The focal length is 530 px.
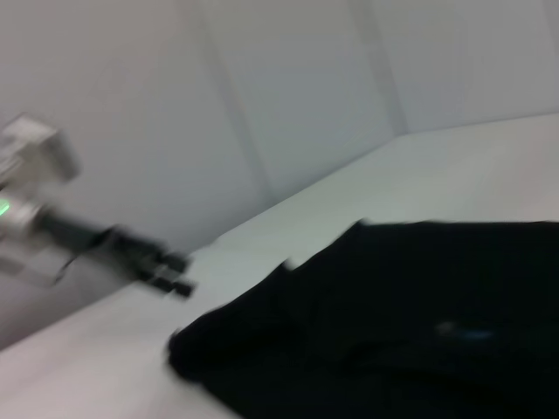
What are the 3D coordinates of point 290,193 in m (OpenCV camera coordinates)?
(0.012, -0.038, 1.116)

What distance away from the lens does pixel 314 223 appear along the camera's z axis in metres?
0.857

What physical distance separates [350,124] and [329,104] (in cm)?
7.1

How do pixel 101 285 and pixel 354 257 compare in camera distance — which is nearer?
pixel 354 257

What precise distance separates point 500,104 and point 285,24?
1.490 ft

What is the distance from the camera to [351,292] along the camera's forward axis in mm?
574

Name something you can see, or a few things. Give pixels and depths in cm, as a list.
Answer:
- shirt (393,324): 48.6 cm

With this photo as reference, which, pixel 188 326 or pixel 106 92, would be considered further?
pixel 106 92

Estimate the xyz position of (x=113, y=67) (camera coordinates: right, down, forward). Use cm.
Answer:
(-29.3, -24.7, 91.7)

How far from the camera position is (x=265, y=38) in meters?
1.058

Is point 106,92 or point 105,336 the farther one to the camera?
point 106,92

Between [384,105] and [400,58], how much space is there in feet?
0.370

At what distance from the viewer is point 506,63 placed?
99.1cm

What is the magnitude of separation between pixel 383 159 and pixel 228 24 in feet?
1.347

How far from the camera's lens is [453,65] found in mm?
1070

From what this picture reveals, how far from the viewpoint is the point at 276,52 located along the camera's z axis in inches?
42.24

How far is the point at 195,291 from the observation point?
29.13 inches

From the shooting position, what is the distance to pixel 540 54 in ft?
3.082
